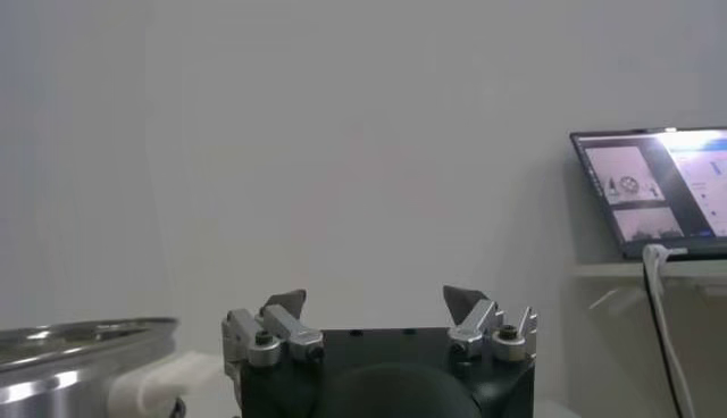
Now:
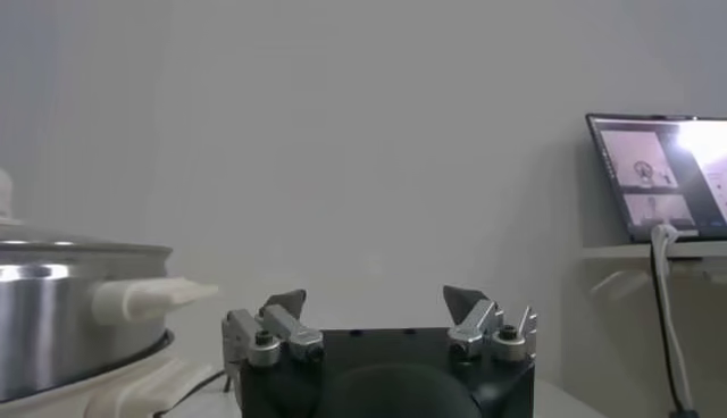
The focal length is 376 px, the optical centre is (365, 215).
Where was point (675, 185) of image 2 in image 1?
[661, 198]
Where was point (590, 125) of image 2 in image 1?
[574, 144]
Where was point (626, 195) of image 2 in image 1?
[615, 212]
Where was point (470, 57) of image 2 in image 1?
[454, 83]
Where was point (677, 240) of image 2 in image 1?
[668, 259]
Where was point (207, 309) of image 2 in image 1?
[208, 352]
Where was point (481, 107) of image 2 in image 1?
[467, 131]
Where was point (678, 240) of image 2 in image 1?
[669, 259]
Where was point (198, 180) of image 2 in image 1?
[191, 222]
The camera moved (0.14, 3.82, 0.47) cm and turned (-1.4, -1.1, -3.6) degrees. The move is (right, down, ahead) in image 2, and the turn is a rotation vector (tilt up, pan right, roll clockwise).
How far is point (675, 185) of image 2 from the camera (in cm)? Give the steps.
Same point in image 1: (661, 198)
Lens distortion: small
Without the rotation = (661, 198) rotated by (1.4, 1.1, 3.6) degrees = (674, 208)
Disparity in y = 208 - 185 = 23 px
Pixels from centre = 208 - 215 = -7 px
Depth = (focal length · move down - pixels from centre · move ahead) / disparity = (376 · 3.82 - (-7) · 0.47) / 23 = (1436.32 - (-3.29)) / 23 = 1439.61 / 23 = 62.6 cm
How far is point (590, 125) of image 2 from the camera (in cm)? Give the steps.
Same point in image 1: (574, 144)
Lens distortion: small
Without the rotation = (574, 144) rotated by (1.4, 1.1, 3.6) degrees = (589, 147)
Disparity in y = 147 - 125 = 22 px
Pixels from centre = 147 - 215 = -68 px
Depth = (focal length · move down - pixels from centre · move ahead) / disparity = (376 · 3.82 - (-68) · 0.47) / 22 = (1436.32 - (-31.96)) / 22 = 1468.28 / 22 = 66.7 cm
